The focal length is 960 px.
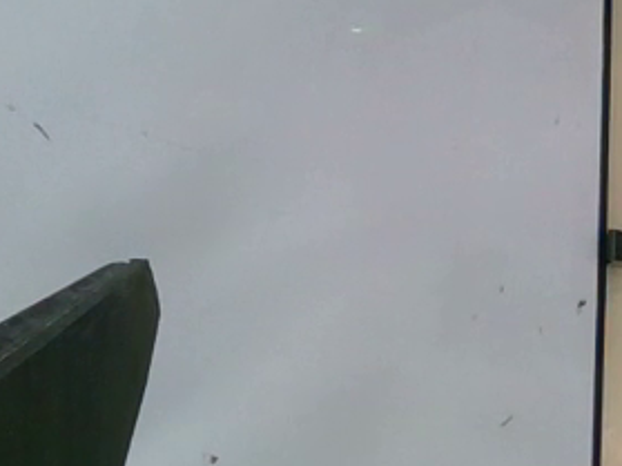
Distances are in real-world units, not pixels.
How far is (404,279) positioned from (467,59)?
0.279 feet

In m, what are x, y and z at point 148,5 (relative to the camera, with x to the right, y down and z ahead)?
(-0.043, -0.060, 0.257)

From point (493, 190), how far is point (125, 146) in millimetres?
150

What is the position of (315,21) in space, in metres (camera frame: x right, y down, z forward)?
(0.002, -0.066, 0.296)

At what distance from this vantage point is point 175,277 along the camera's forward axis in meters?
0.264

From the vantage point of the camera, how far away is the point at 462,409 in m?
0.338

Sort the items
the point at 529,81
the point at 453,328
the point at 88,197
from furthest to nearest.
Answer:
1. the point at 529,81
2. the point at 453,328
3. the point at 88,197

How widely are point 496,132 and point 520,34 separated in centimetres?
4.3

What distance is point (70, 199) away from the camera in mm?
244

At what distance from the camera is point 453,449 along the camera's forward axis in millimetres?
335

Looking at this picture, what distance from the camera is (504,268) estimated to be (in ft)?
1.160

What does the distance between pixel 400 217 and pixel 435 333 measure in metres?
0.043

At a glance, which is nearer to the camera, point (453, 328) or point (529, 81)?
point (453, 328)

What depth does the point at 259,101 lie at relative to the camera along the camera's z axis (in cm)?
28.2

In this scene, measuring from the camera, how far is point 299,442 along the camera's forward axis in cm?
29.1

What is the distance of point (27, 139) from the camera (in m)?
0.237

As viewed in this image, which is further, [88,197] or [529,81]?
[529,81]

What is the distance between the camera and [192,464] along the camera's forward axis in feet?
0.878

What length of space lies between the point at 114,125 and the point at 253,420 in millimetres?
91

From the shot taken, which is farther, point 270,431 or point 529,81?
point 529,81

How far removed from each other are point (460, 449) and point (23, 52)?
19.5 centimetres

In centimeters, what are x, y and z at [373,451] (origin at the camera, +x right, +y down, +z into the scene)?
(2.1, 6.8, 31.0)

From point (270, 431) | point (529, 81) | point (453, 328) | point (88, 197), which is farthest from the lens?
point (529, 81)
